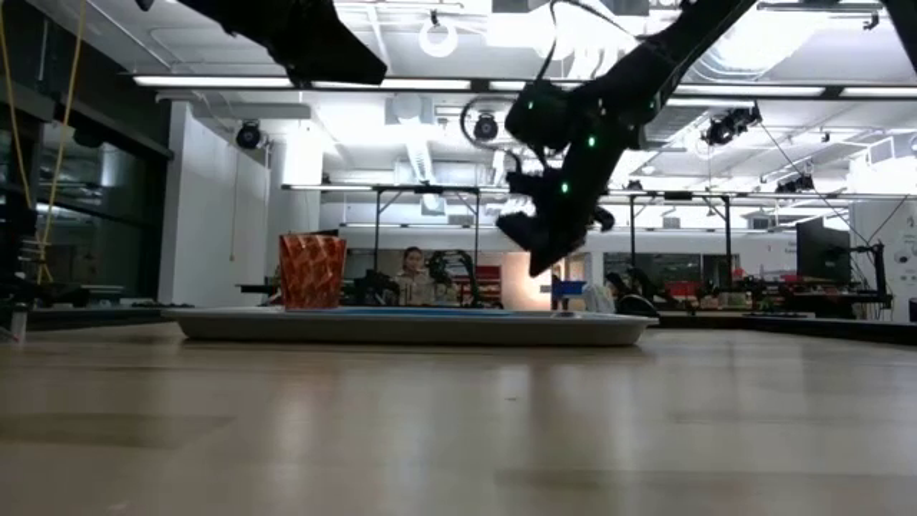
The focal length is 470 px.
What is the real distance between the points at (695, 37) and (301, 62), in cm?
39.4
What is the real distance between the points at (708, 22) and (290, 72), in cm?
42.7
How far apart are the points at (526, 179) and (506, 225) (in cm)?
7.6
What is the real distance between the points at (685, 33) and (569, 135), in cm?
14.9
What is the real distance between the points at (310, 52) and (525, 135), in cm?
25.6
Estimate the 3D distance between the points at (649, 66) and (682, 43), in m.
0.041
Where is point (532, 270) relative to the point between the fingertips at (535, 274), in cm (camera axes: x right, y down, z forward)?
-0.5, -0.6, -0.6
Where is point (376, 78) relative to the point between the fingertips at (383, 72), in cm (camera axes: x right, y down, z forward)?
-0.9, 0.2, 1.0
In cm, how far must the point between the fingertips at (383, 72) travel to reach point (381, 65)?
1.7
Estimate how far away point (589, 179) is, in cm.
51.5
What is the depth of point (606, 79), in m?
0.482
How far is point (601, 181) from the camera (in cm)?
51.7
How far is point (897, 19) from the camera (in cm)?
42.9
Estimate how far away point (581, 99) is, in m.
0.503
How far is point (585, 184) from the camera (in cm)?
51.7
